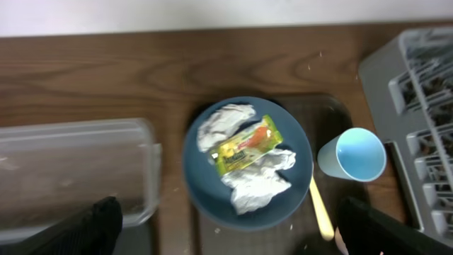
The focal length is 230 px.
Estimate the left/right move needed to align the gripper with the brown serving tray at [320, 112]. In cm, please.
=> right by 17.5 centimetres
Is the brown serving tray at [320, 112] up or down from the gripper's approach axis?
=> down
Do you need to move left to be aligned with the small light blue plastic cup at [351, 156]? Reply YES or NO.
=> NO
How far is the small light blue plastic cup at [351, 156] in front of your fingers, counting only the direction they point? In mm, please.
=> roughly 246 millimetres
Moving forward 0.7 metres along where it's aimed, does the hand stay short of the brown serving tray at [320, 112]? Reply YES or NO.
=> NO
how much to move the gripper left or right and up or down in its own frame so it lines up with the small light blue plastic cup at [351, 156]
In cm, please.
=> right by 20.3 centimetres and down by 13.5 centimetres
